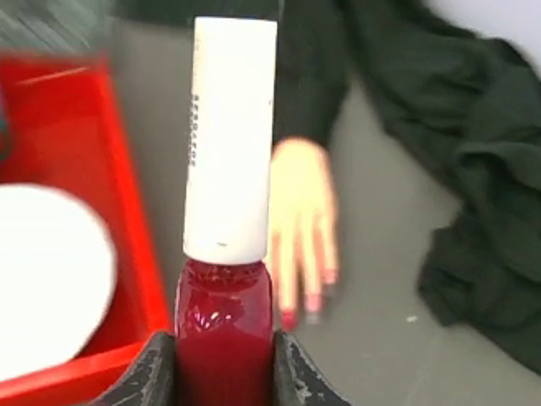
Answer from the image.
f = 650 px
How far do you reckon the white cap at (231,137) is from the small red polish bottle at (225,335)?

4 centimetres.

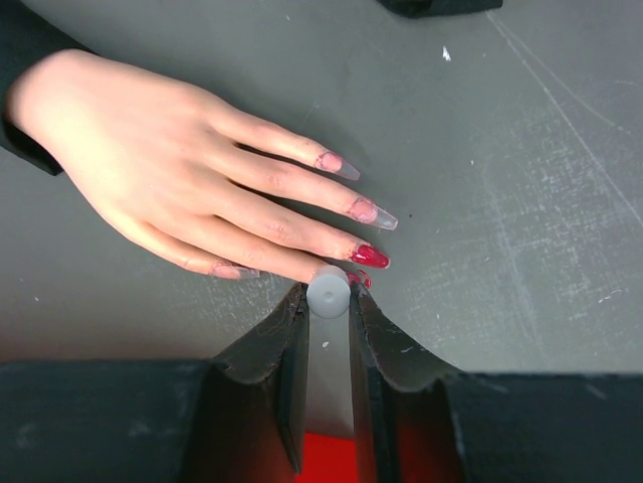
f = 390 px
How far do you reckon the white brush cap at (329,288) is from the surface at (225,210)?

8 centimetres.

